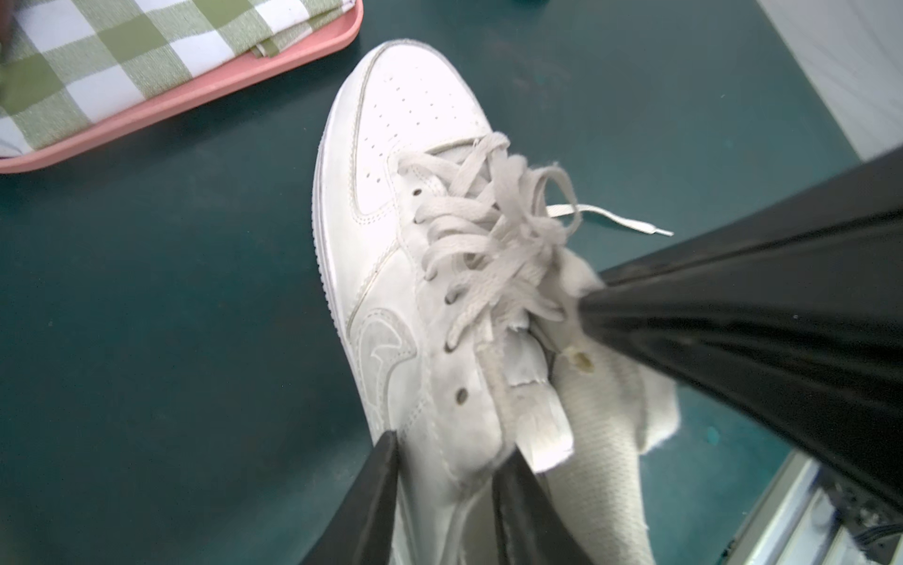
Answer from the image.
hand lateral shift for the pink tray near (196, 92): 13 cm left
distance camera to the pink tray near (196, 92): 16 cm
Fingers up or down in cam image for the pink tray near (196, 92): Up
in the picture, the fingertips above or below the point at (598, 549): Above
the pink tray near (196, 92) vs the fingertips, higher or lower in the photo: Higher
